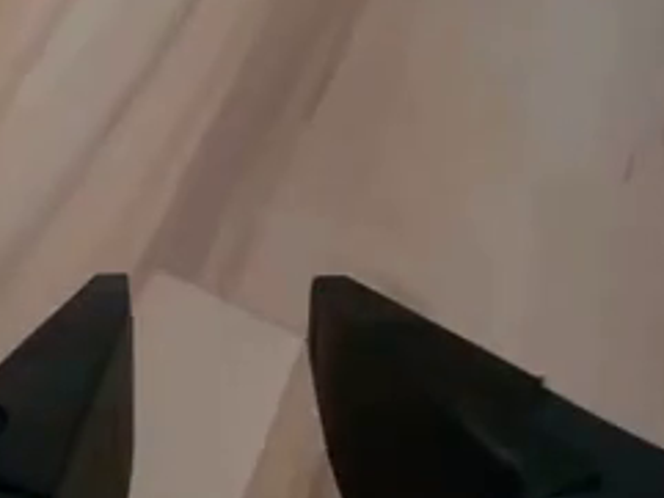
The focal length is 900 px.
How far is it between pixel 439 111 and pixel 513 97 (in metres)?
0.027

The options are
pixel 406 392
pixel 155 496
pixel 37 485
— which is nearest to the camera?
pixel 37 485

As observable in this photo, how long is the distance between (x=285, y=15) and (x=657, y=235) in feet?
0.418

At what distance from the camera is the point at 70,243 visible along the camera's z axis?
0.741 ft

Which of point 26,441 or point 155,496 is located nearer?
point 26,441

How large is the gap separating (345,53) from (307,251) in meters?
0.075

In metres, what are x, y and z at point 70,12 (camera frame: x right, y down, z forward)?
(-0.080, -0.073, 0.262)

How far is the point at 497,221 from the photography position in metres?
0.269

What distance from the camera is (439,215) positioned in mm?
264

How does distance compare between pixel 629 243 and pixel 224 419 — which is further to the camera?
pixel 629 243

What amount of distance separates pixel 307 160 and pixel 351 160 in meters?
0.013

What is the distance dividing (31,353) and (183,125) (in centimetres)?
18.1

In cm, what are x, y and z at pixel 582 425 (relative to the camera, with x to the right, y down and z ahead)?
(1.8, 1.3, 7.5)

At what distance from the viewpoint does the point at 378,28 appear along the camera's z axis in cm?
29.4

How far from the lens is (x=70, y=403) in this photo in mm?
70

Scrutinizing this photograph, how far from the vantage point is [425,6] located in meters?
0.305

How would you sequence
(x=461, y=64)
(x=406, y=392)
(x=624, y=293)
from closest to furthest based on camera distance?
(x=406, y=392)
(x=624, y=293)
(x=461, y=64)

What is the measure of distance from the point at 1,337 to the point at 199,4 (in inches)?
5.05

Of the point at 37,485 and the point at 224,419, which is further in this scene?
the point at 224,419

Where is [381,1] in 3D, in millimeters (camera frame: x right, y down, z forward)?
(16, -83, 301)

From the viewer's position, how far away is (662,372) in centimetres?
25.9

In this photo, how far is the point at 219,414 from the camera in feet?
0.712

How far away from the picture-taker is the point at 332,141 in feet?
0.873
